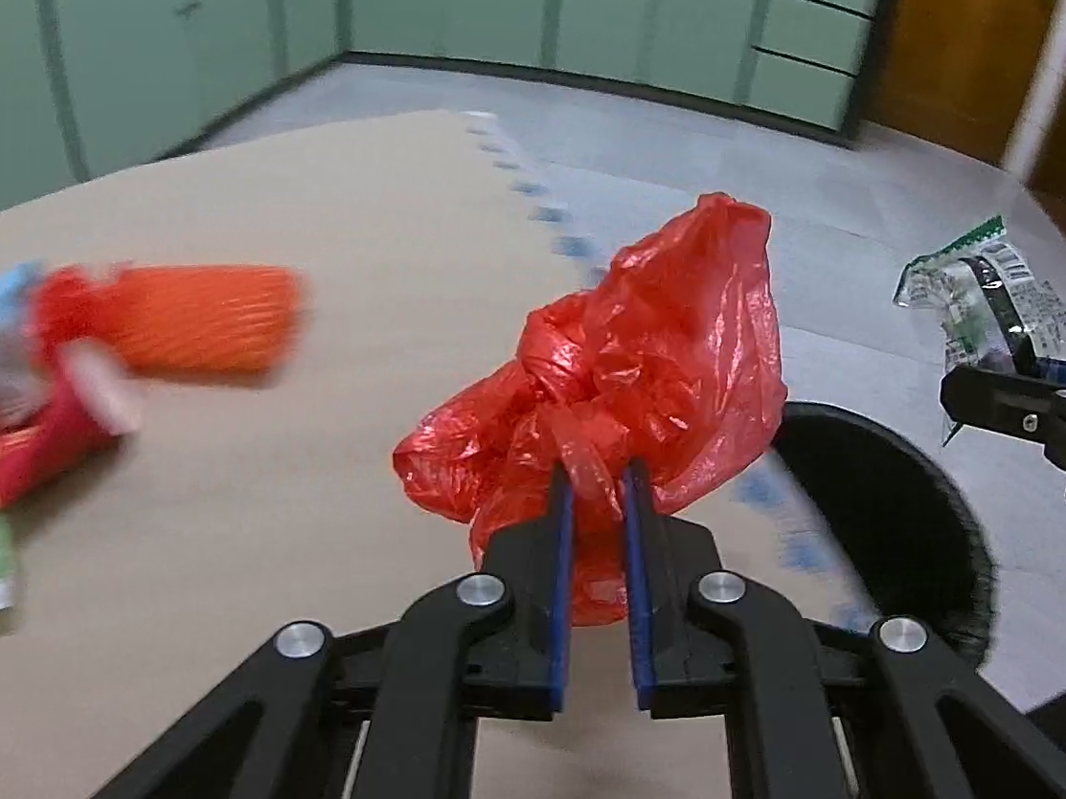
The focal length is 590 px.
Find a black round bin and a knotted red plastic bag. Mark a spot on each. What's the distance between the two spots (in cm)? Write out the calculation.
Black round bin: at (896, 517), depth ~ 54.1 cm
Knotted red plastic bag: at (657, 366), depth ~ 13.5 cm
Gap in the image plane ~ 36.3 cm
Depth gap = 54.1 - 13.5 = 40.6 cm
Distance = sqrt(gap in the image plane**2 + depth gap**2) = sqrt(36.3**2 + 40.6**2) = 54.5 cm
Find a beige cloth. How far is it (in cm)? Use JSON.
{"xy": [253, 508], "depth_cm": 20.0}
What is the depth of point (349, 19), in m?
2.07
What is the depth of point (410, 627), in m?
0.07
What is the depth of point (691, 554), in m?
0.09
